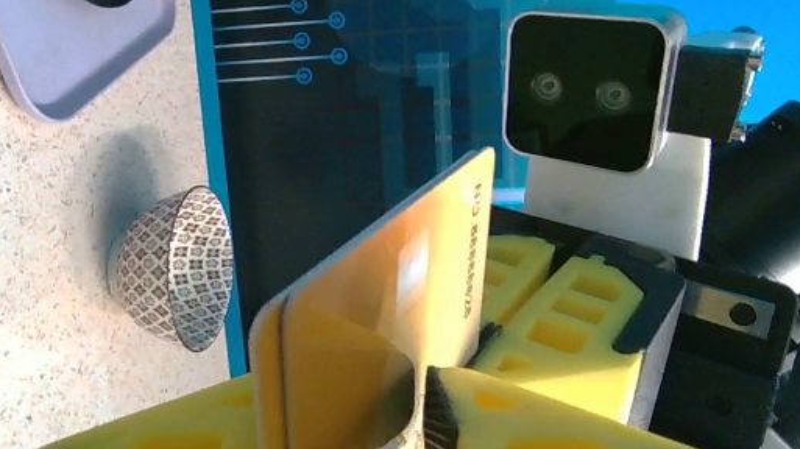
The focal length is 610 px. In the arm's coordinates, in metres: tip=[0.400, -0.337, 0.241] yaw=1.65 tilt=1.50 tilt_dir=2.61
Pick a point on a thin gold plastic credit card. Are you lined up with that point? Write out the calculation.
Thin gold plastic credit card: at (384, 315)
Where the gripper would land if lowered straight down: (366, 396)
Offset right in the image: about -0.019 m, ignoring height (the point only appears right of the landing spot because of the viewpoint)
Offset up in the image: about 0.008 m
Image right, in the arm's axes = (cos(yaw), sin(yaw)) = (cos(1.65), sin(1.65)) = (-0.079, 0.997)
Image up, in the arm's axes = (-sin(yaw), cos(yaw)) = (-0.997, -0.079)
Move = offset right * image right + offset up * image up = -0.019 * (-0.079, 0.997) + 0.008 * (-0.997, -0.079) = (-0.006, -0.020) m
Target = tip + move = (0.400, -0.337) + (-0.006, -0.020) = (0.394, -0.357) m
Length of the move = sqrt((-0.006)^2 + (-0.020)^2) = 0.021 m
Lined up (within 0.02 m)? 0.021 >= 0.02, so no
